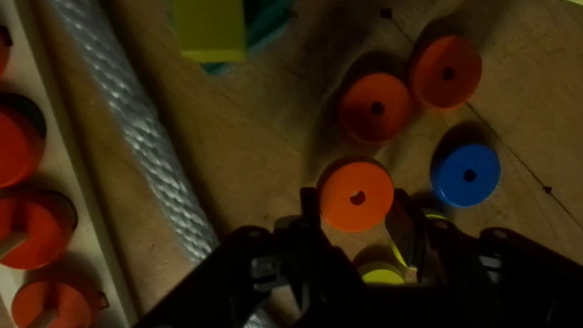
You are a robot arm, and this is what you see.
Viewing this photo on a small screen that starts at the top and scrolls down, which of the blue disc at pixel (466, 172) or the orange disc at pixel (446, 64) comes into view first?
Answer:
the orange disc
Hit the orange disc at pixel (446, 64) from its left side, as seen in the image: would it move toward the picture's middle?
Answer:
no
